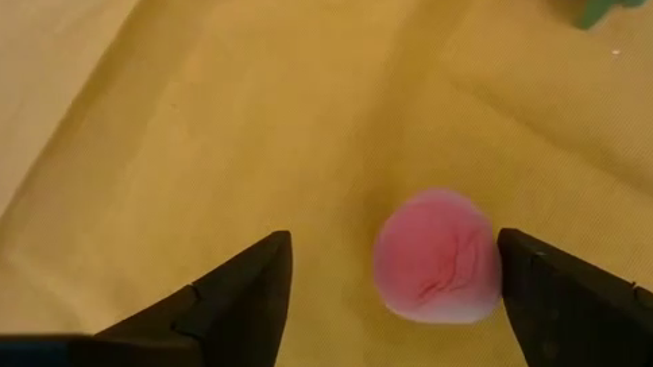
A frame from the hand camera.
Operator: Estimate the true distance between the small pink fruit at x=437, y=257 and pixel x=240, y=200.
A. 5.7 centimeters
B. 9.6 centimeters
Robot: A.
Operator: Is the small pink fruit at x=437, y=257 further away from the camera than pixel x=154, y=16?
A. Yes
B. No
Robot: B.
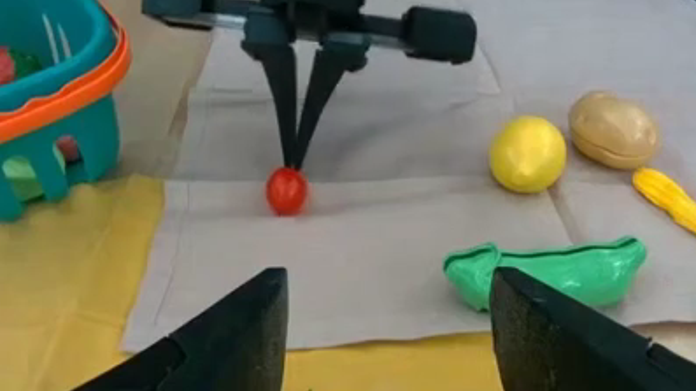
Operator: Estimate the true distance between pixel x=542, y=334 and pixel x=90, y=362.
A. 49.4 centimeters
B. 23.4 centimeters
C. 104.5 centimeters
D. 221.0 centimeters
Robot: B.
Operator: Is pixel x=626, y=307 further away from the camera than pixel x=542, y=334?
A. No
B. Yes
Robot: B.
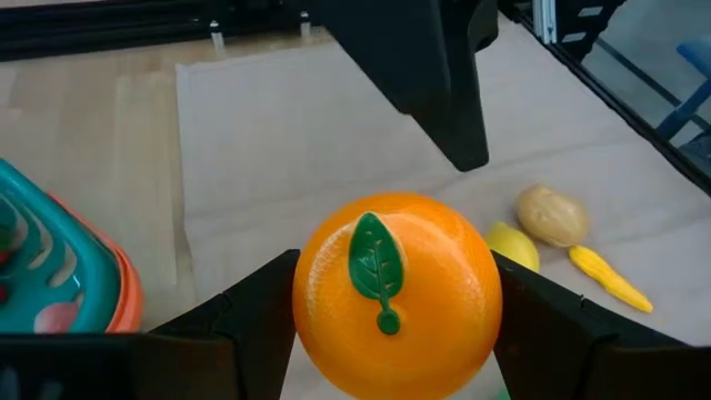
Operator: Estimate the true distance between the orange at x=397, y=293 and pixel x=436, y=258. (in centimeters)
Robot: 1.0 centimeters.
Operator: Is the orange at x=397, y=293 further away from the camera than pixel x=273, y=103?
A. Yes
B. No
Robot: B.
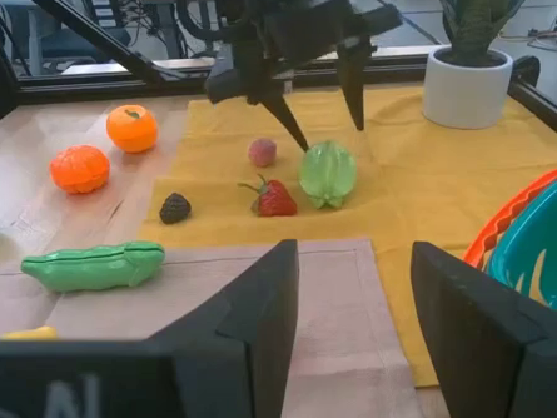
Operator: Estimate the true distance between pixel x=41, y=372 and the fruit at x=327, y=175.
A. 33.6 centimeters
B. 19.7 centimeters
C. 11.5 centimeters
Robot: A.
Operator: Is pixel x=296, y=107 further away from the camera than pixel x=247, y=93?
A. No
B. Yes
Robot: B.
